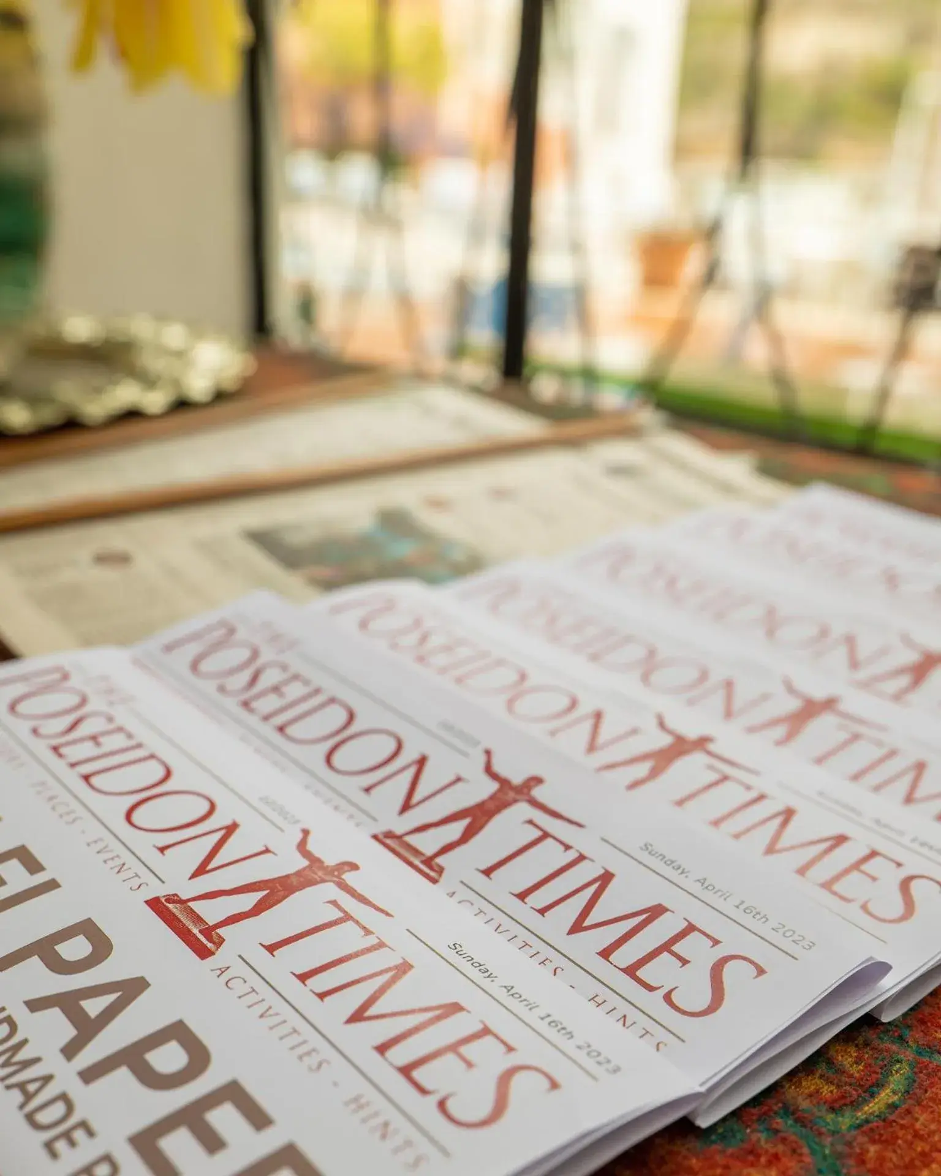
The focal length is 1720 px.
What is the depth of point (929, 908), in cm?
40.7
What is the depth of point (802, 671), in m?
0.52
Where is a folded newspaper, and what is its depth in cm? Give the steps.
Location: (536, 847)
Edge pixels: (190, 623), (831, 1029)
Size in pixels = sqrt((831 - 190)^2 + (1029 - 623)^2) = 759 px
Physical size ≈ 18.5 cm
Distance from the camera = focal length * physical size / size in pixels = 1720 * 18.5 / 759 = 41.9 cm
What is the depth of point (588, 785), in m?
0.44
